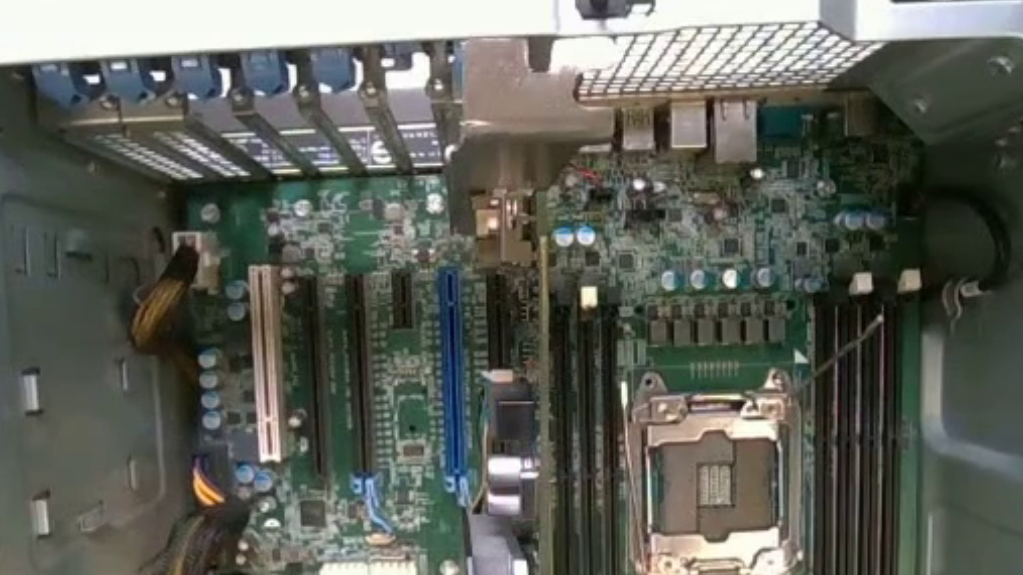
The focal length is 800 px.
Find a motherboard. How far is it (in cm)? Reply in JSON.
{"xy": [699, 285], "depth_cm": 34.1}
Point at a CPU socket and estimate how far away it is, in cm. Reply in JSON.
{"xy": [713, 463], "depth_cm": 35.4}
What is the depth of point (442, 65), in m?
0.235
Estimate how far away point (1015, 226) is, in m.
0.290
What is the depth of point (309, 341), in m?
0.354
